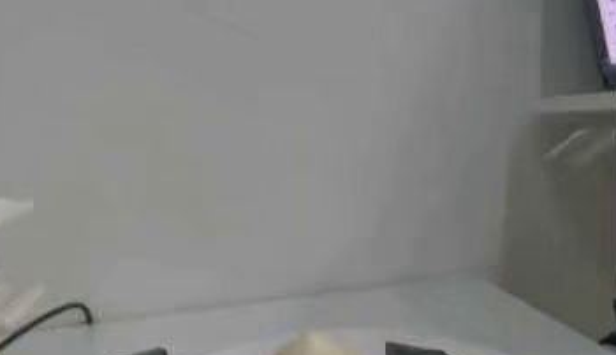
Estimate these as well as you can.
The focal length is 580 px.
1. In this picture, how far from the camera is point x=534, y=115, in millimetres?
768 millimetres
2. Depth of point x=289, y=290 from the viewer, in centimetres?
72.2 centimetres
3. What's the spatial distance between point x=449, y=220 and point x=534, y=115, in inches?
6.7 inches
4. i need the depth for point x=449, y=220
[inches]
29.8 inches
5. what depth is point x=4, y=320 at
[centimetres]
31.0 centimetres
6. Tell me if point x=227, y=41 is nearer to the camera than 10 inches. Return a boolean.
False
